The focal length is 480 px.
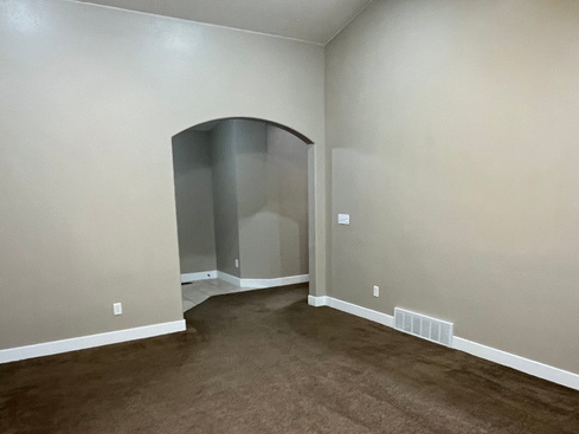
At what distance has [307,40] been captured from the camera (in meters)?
5.67

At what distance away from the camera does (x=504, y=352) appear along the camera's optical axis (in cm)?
386

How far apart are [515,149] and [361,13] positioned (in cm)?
232

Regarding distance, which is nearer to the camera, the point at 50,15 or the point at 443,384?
the point at 443,384

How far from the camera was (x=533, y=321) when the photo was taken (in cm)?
368

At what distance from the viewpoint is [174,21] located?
488cm

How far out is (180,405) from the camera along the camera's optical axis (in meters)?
3.30

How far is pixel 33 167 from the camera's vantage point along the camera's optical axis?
431 cm

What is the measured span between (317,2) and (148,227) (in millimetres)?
2697

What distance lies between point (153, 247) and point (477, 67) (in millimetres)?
3339

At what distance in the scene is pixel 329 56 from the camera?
5.72m

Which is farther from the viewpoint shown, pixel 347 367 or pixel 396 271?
pixel 396 271

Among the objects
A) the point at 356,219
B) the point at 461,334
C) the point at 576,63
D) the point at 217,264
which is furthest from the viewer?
the point at 217,264

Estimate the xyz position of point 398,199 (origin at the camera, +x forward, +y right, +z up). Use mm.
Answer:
(4840, 1098, 133)

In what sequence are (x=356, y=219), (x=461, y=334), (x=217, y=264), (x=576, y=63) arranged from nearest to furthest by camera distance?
(x=576, y=63), (x=461, y=334), (x=356, y=219), (x=217, y=264)

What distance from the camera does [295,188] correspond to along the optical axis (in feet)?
23.6

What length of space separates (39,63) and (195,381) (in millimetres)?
2954

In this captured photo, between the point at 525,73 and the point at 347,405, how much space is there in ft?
9.13

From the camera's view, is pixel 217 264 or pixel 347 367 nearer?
pixel 347 367

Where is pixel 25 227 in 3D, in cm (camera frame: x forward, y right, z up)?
(428, -228, -14)

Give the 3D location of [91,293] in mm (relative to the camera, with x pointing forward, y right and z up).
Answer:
(4563, -1867, -769)

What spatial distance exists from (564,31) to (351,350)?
2.96 meters

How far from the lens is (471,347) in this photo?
13.6 ft
